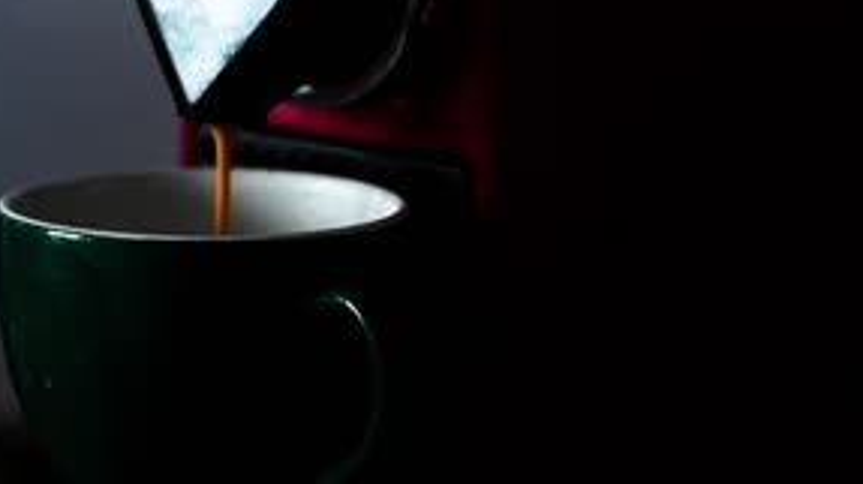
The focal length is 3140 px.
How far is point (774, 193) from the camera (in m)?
0.710
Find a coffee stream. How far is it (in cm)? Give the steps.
Pixel: (221, 178)
Opposite edges: (221, 124), (221, 235)
Size in pixels = 235 - 124 = 111 px
True size ≈ 2.4 cm
Depth = focal length × true size / size in pixels = 3140 × 2.4 / 111 = 67.9 cm
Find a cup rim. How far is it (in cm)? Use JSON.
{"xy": [193, 175], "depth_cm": 68.1}
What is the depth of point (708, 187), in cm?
69.2
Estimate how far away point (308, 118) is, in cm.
68.4
